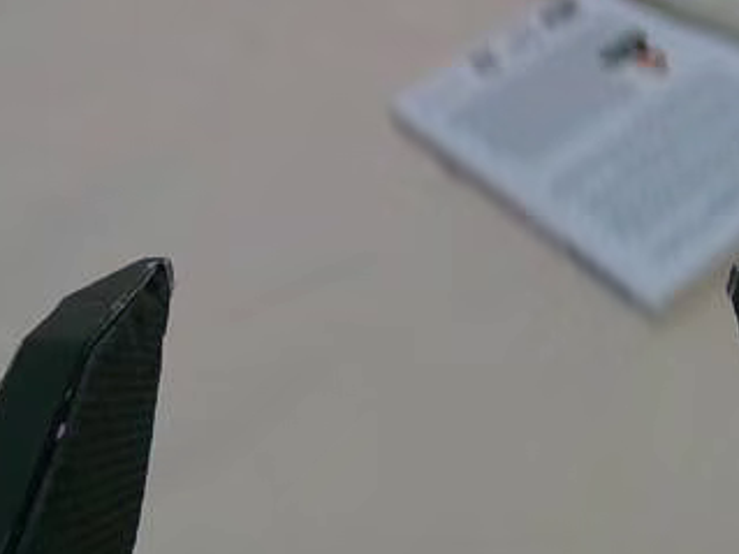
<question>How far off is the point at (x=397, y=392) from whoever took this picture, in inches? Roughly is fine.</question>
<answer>15</answer>
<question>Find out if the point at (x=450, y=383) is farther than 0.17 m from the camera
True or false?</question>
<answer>True.</answer>
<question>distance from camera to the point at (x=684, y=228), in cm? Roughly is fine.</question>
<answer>40</answer>
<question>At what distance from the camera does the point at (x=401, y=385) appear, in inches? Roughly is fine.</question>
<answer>15</answer>
